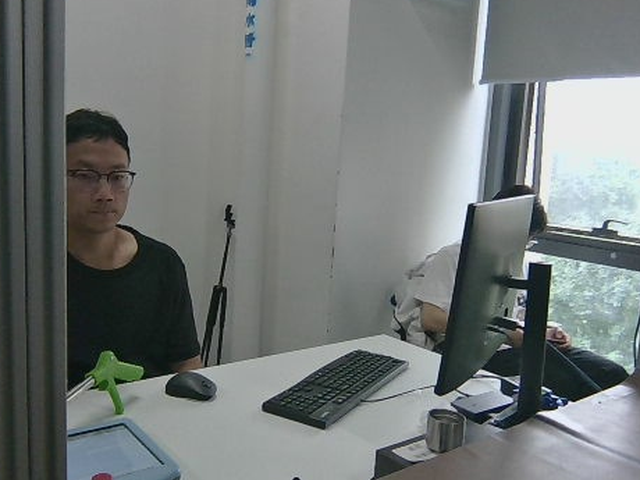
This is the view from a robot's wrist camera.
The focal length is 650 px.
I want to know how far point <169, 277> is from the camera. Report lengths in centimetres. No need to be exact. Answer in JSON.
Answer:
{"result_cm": 154}
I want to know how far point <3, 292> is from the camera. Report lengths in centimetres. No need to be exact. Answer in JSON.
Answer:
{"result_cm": 44}
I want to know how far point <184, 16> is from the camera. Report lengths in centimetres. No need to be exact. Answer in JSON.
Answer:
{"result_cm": 263}
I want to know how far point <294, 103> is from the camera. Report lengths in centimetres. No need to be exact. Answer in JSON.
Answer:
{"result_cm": 259}
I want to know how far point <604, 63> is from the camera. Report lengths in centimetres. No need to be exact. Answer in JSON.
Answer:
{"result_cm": 259}
